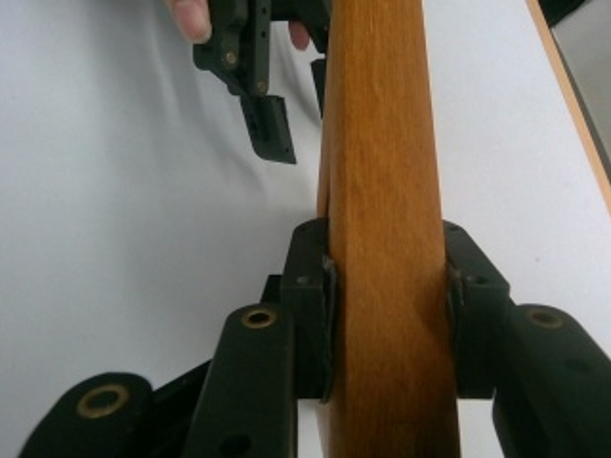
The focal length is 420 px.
1. Give me the depth of the block seen at <386, 191>.
8.6 cm.
2. Where along the depth axis is the spot at <598, 306>, counting from the camera?
34.4 cm.
3. Based on this photo, what's the distance between the spot at <291, 304> and the block seen at <386, 191>?
3.0 cm.
4. Next, the distance between the spot at <598, 306> and the spot at <537, 41>.
29.2 cm.
5. Depth reading at the spot at <291, 304>?
7.8 cm.
6. Which one is farther, camera-wise: the spot at <56, 271> or the spot at <537, 41>?
The spot at <537, 41>.
